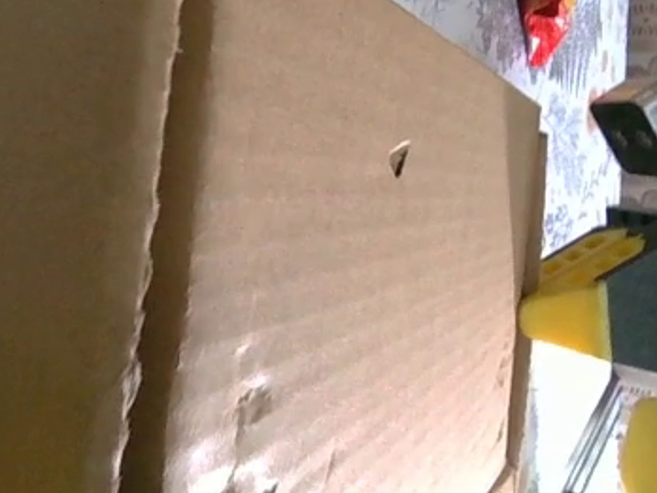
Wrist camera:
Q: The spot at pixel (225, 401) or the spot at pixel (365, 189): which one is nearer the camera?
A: The spot at pixel (225, 401).
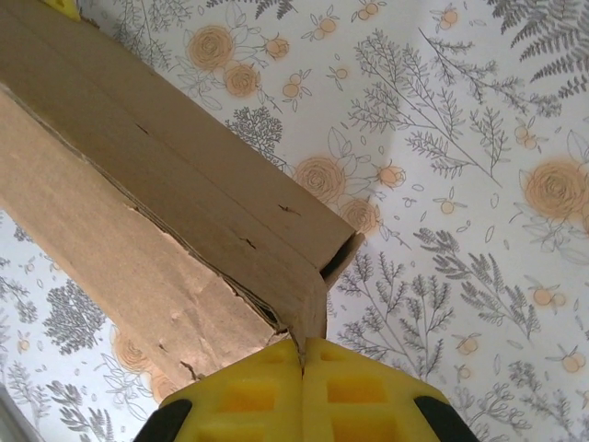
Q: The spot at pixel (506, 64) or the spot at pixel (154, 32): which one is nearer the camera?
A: The spot at pixel (506, 64).
